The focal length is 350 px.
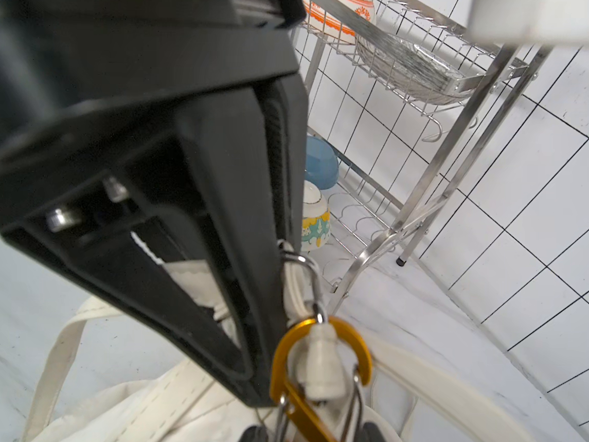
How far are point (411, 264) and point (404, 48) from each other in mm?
425

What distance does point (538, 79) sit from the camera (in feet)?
1.538

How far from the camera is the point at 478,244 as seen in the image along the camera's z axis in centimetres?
57.2

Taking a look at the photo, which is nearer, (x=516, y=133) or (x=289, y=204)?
(x=289, y=204)

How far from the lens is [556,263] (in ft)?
1.597

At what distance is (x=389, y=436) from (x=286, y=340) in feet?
0.229

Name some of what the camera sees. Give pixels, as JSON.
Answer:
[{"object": "gold carabiner", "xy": [365, 357]}]

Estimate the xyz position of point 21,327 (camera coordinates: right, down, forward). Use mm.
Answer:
(-293, 108, 380)

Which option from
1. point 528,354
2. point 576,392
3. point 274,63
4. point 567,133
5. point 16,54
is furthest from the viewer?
point 528,354

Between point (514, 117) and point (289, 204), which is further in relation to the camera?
point (514, 117)

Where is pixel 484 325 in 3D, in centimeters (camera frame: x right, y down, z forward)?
(33.9, 17.5, 58.9)

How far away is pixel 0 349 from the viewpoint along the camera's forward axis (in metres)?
0.360

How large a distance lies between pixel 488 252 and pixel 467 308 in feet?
0.365

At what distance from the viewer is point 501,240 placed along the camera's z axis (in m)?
0.544

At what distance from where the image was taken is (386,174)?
706mm

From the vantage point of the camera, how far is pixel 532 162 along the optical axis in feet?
1.605

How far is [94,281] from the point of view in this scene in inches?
3.30

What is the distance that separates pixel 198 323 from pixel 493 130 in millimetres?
475
